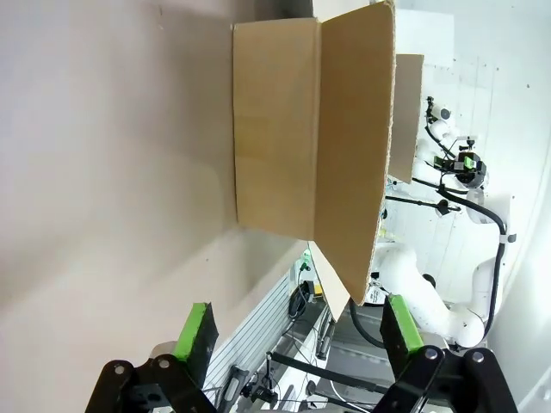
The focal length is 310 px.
From the carton near (x=310, y=138), how far is the spot at pixel (x=249, y=122)?
The distance is about 0.07 metres.

How far into the scene is the spot at pixel (x=148, y=12), counting from the camera?
The depth is 0.21 metres.

I wonder if the spot at pixel (x=450, y=88) is further away from the camera than the carton near (x=310, y=138). (yes/no)
Yes

